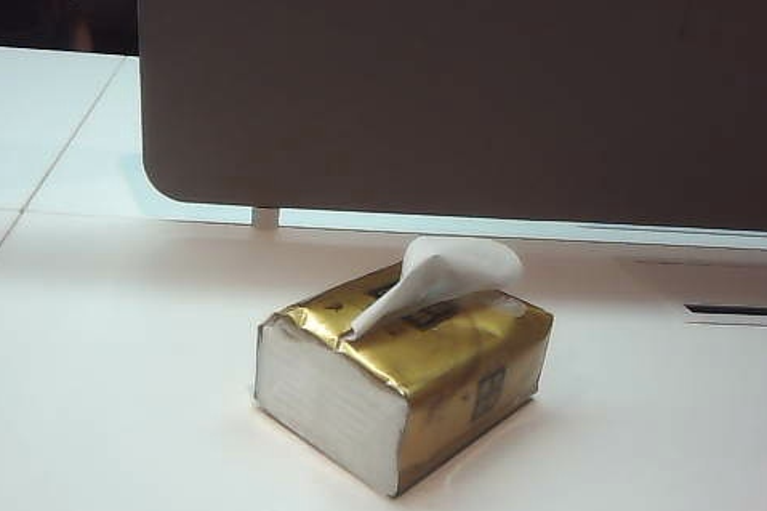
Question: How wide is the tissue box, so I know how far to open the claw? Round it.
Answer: Something like 13 centimeters.

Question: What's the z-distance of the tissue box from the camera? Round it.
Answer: Estimated at 32 centimeters.

